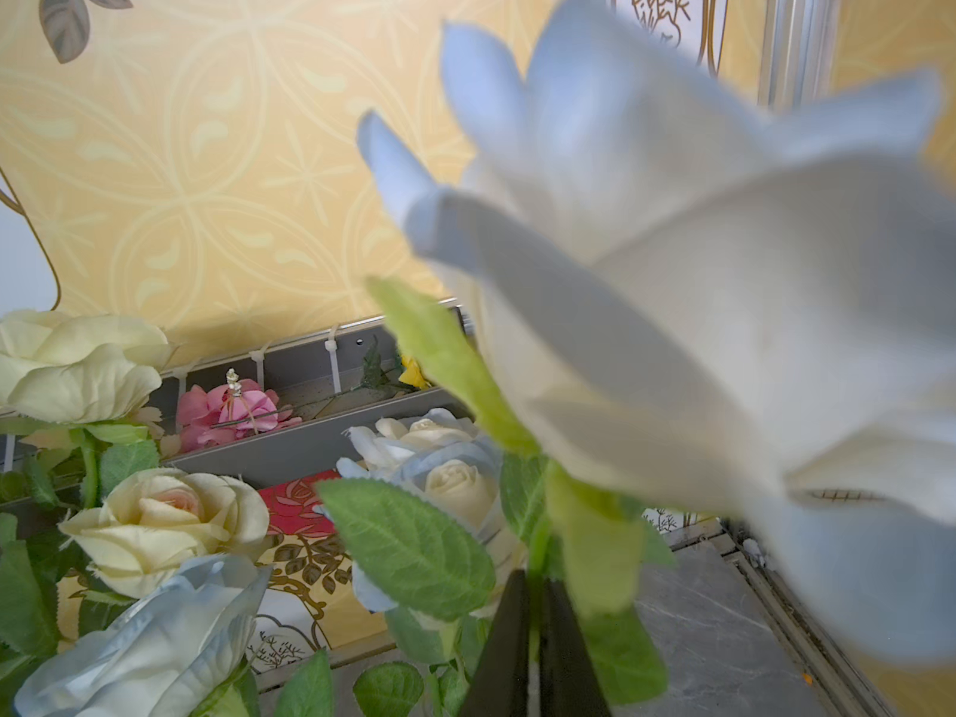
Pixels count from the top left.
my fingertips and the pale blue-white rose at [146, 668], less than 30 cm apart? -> yes
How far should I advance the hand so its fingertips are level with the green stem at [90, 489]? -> 10.1 cm
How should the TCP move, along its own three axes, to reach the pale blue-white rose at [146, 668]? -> 15.5 cm to the left, 8.8 cm down and 2.9 cm forward
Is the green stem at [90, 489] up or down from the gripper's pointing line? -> down
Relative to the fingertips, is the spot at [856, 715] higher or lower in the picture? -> lower
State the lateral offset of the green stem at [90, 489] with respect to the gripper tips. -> 23.8 cm to the left
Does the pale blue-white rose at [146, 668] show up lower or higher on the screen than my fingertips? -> lower
